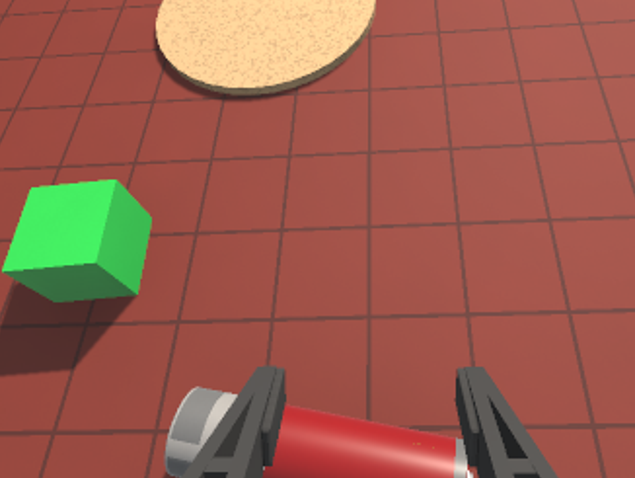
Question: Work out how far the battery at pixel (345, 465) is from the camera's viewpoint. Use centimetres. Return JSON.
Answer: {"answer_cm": 12}

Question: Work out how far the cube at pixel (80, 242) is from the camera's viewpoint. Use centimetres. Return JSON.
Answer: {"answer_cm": 15}

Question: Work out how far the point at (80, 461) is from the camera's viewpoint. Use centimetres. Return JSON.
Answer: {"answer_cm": 15}

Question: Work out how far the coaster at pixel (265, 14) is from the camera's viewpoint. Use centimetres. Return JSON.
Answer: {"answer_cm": 21}

